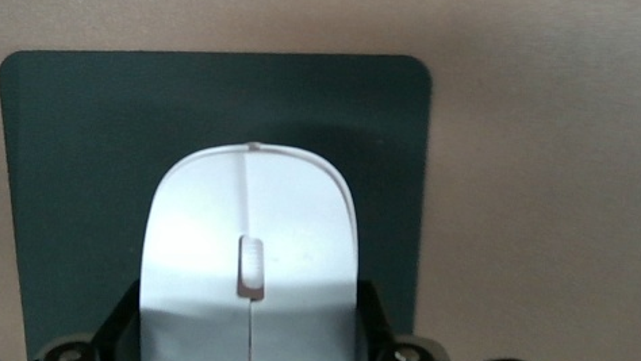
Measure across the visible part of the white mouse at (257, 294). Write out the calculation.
Real size ≈ 5.4 cm
Opposite edges: (141, 294), (354, 294)
Size in pixels = 354 − 141 = 213 px
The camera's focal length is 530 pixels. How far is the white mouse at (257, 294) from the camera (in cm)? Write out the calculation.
Distance from the camera = focal length × real size ÷ size in pixels = 530 × 5.4 ÷ 213 = 13.4 cm
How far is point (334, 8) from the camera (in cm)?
18.8
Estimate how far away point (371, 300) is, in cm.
14.4
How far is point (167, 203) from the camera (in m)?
0.131
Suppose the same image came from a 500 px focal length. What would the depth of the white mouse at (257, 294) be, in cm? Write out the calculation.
Distance from the camera = focal length × real size ÷ size in pixels = 500 × 5.4 ÷ 213 = 12.7 cm
